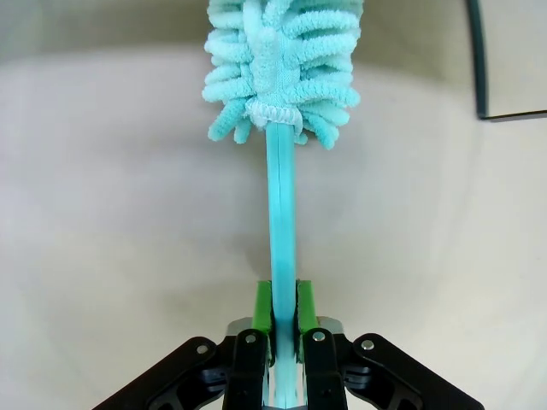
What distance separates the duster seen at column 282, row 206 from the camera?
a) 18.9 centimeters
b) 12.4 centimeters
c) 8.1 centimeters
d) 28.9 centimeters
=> b
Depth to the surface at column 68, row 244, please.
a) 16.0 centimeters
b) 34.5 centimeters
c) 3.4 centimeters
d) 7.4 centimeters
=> a
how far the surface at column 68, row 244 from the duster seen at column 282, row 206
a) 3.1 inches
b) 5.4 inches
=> b
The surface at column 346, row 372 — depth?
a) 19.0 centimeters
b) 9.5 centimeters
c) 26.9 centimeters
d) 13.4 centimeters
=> b
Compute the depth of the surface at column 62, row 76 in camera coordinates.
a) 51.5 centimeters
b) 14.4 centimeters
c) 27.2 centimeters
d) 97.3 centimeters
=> b
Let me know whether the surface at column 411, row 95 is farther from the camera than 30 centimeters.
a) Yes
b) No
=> b
